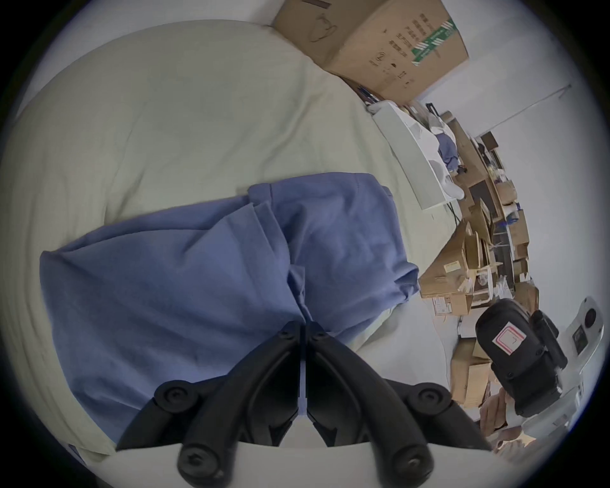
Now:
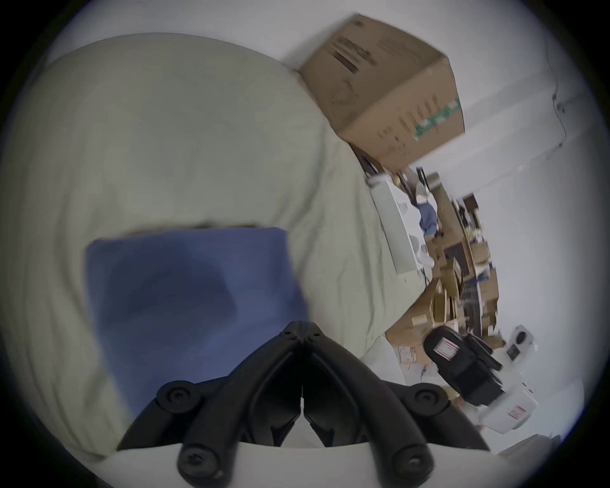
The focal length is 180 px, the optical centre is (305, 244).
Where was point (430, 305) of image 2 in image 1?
[462, 250]
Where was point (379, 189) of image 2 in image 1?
[383, 114]
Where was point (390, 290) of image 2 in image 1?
[416, 228]
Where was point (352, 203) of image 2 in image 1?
[350, 128]
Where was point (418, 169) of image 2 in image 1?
[428, 104]
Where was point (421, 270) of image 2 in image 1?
[448, 205]
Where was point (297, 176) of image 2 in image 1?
[270, 103]
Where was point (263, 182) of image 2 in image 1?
[223, 115]
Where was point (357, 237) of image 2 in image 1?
[363, 164]
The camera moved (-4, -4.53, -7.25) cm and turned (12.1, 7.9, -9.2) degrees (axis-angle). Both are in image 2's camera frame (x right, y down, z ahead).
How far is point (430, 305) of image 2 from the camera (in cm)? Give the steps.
Match in image 1: (462, 250)
Lens distortion: too large to triangulate
Depth by eye: about 89.9 cm
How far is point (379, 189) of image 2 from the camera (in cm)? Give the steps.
Match in image 1: (383, 114)
Lens distortion: too large to triangulate
Depth by eye: about 51.7 cm
